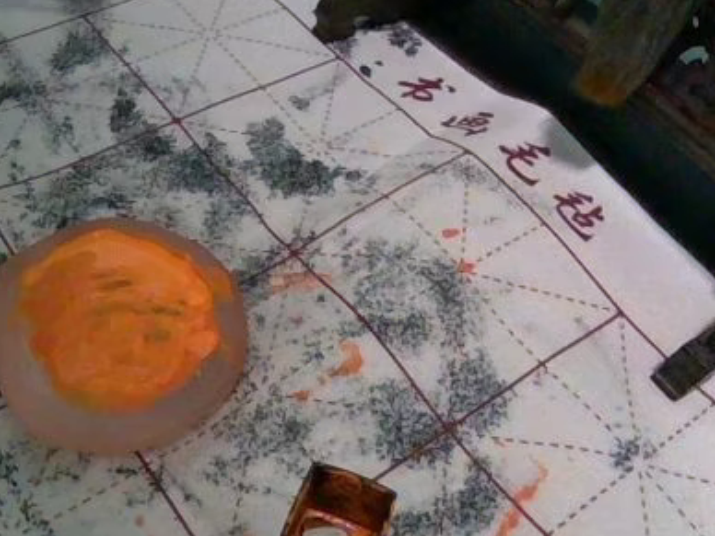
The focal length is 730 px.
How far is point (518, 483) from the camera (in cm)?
25.6
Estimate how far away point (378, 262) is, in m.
0.299
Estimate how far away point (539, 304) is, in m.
0.297
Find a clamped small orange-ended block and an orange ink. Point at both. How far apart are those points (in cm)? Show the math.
Clamped small orange-ended block: at (325, 507), depth ≈ 21.2 cm
Orange ink: at (120, 310), depth ≈ 27.1 cm
Difference in the image plane ≈ 9.6 cm
Depth difference = 27.1 − 21.2 = 5.9 cm
Straight-line distance = √(difference in the image plane² + depth difference²) = √(9.6² + 5.9²) = 11.3 cm
